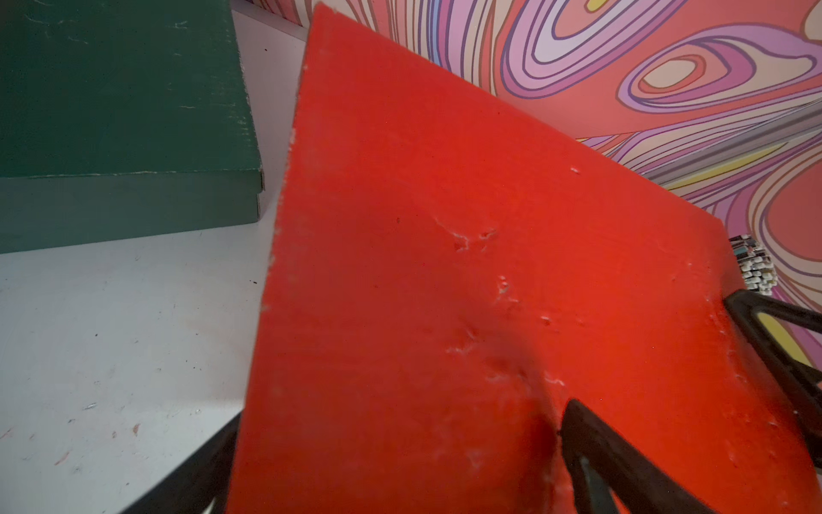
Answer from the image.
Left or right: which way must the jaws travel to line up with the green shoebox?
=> Left, I think.
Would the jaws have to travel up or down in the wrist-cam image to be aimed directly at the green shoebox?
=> In the picture, up.
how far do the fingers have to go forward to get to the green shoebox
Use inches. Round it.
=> Around 4 in forward.
